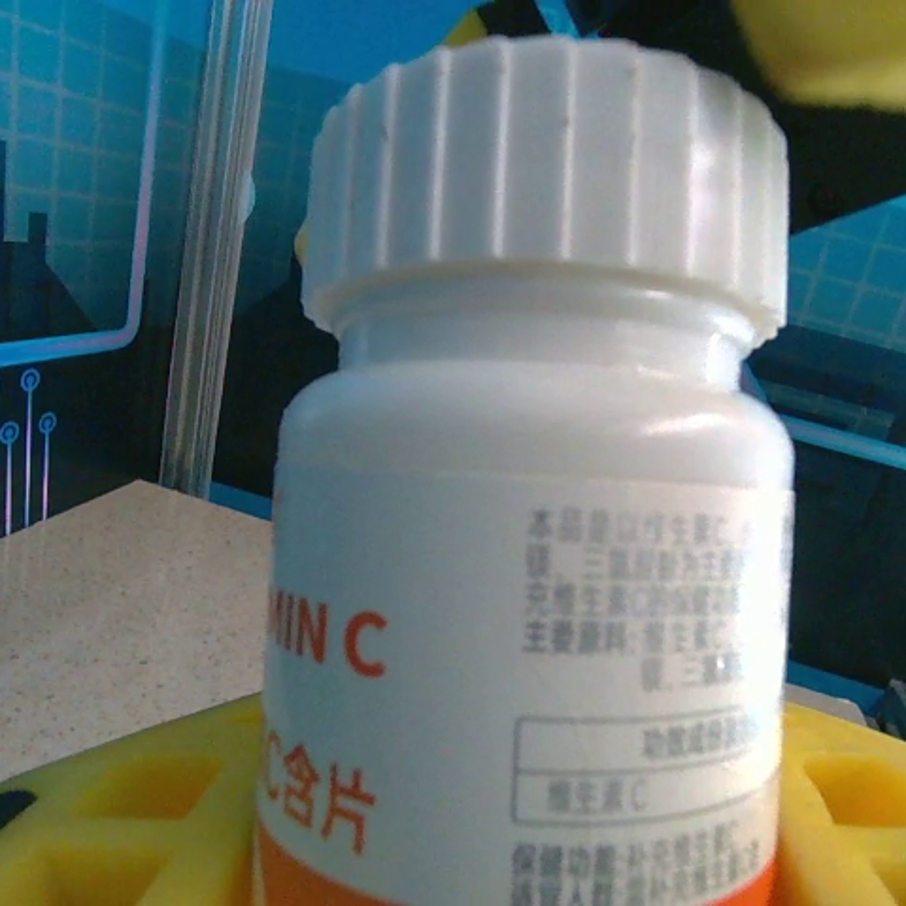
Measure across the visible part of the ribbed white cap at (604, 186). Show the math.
Real span: about 3.8 cm
Edge pixels: (312, 178), (786, 192)
Span in pixels = sqrt((786 - 312)^2 + (192 - 178)^2) = 474 px
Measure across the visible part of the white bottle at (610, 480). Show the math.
Real span: about 3.8 cm
Edge pixels: (280, 464), (789, 489)
Span in pixels = sqrt((789 - 280)^2 + (489 - 464)^2) = 510 px
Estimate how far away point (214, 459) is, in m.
0.779
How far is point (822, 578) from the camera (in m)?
0.672
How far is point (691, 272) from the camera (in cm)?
4.9
